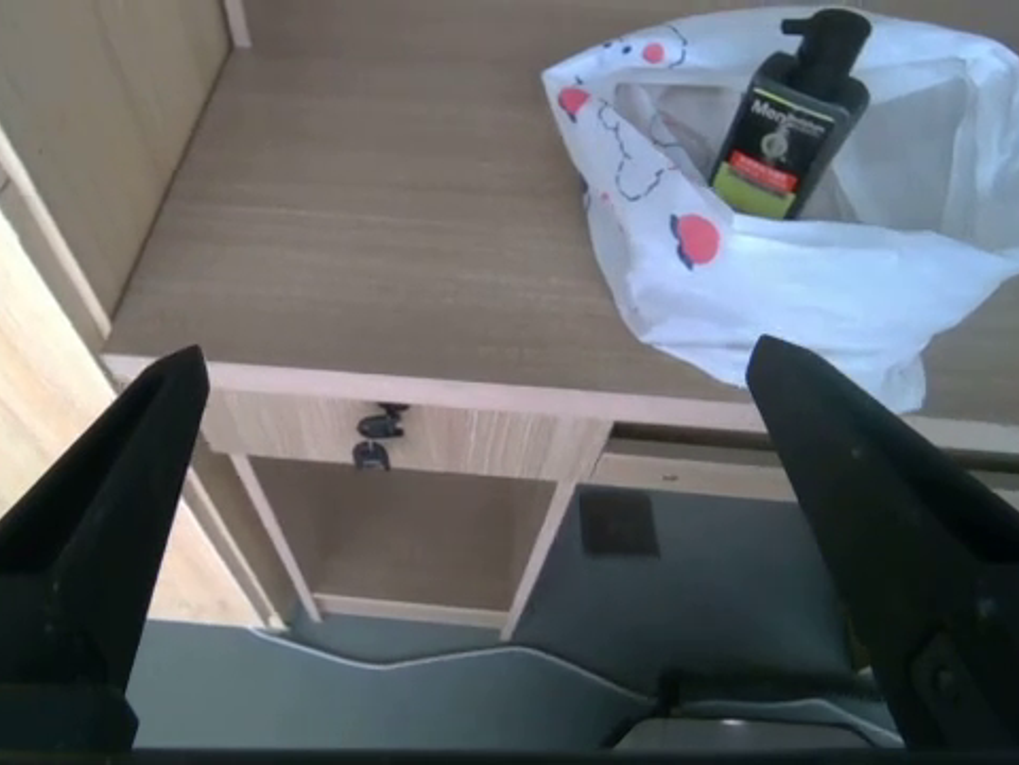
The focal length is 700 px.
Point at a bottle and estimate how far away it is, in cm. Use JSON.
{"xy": [803, 105], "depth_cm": 39.8}
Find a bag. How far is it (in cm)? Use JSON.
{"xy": [718, 273], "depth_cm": 35.5}
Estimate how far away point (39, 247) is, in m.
0.362
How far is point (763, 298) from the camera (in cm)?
35.2
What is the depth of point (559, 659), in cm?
100.3
